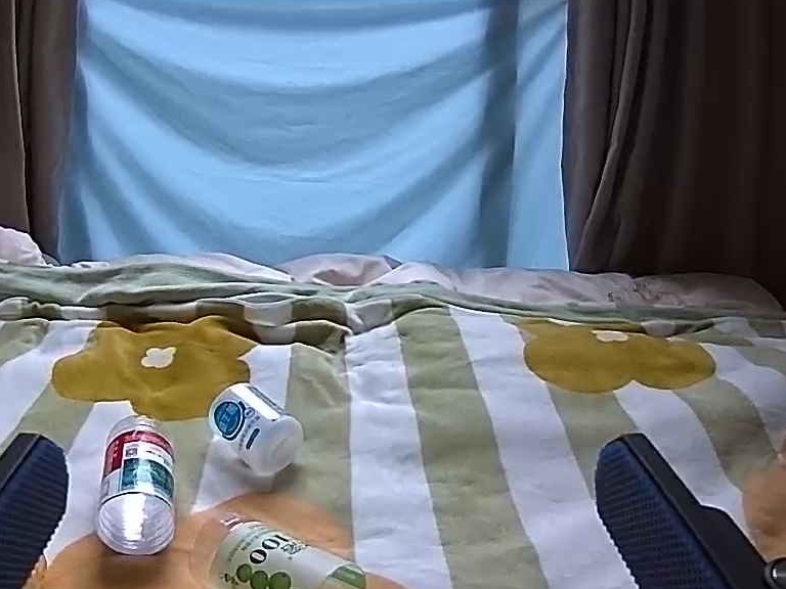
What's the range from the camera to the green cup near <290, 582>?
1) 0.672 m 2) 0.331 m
2) 0.331 m
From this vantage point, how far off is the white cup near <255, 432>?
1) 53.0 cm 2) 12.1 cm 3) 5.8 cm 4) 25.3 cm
1) 53.0 cm
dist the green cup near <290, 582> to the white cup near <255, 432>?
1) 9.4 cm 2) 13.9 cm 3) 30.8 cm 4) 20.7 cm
4) 20.7 cm
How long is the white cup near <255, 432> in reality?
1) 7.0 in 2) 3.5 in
2) 3.5 in
